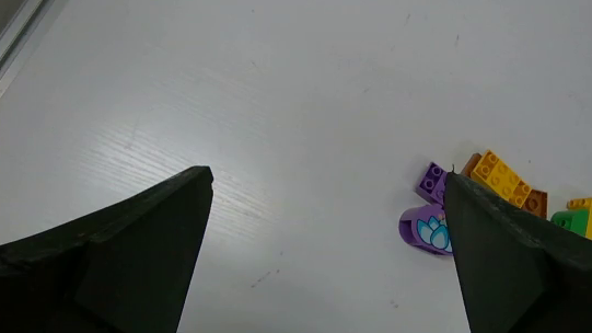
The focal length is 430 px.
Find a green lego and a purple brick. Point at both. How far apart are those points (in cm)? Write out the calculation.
Green lego: at (572, 220), depth ~ 45.4 cm
Purple brick: at (431, 187), depth ~ 42.1 cm
Offset in the image plane ~ 16.3 cm
Depth offset = 45.4 - 42.1 = 3.3 cm
Straight-line distance = sqrt(offset in the image plane**2 + depth offset**2) = sqrt(16.3**2 + 3.3**2) = 16.6 cm
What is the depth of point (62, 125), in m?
0.363
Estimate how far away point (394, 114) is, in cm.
44.9
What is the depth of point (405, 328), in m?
0.404
